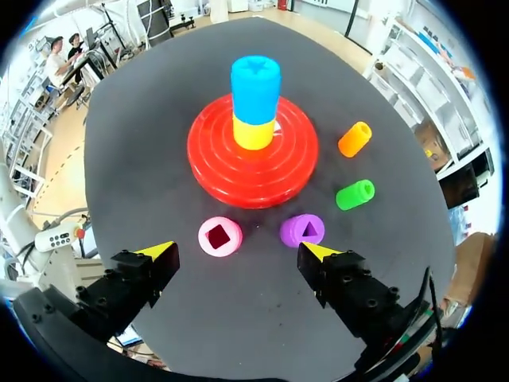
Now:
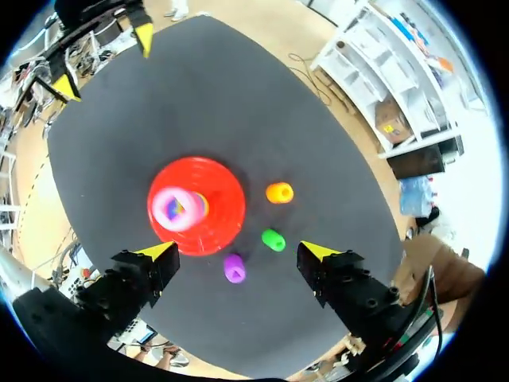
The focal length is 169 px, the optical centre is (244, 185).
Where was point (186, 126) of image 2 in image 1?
hidden
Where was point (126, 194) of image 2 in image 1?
[165, 124]
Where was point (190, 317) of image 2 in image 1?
[197, 318]
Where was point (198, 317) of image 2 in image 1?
[210, 321]
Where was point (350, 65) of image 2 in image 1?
[389, 88]
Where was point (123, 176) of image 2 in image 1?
[168, 107]
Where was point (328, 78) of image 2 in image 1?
hidden
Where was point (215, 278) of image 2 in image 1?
[259, 254]
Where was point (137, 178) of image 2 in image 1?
[185, 109]
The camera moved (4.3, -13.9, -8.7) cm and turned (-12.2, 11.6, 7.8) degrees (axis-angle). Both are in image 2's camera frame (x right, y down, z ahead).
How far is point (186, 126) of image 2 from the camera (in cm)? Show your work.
Same point in image 1: hidden, so can't triangulate
Depth: about 29.9 cm
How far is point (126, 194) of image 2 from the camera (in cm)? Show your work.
Same point in image 1: (165, 124)
Lens distortion: too large to triangulate
Depth: about 26.8 cm
